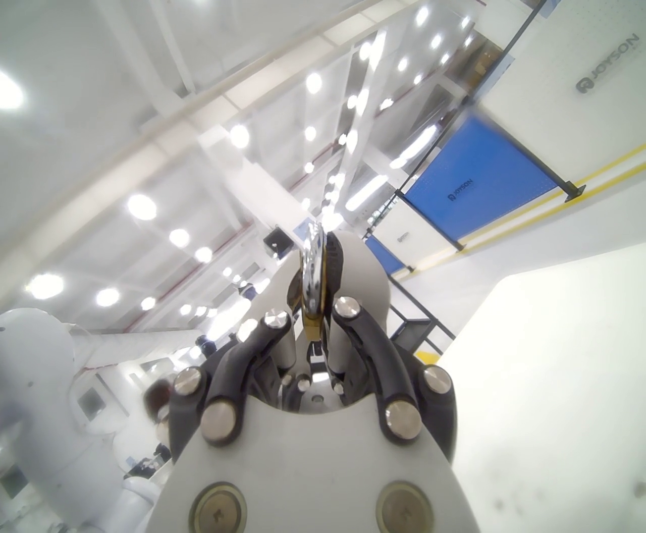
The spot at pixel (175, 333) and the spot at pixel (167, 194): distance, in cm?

411.6 centimeters.

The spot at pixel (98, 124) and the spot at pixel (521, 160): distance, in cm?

435.0 centimeters.

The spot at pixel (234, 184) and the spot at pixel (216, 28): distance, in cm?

186.6 centimeters.

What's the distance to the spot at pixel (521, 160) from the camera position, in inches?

76.8 inches.

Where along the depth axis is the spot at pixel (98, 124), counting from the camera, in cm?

261.5 centimeters.

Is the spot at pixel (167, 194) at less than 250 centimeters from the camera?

No.

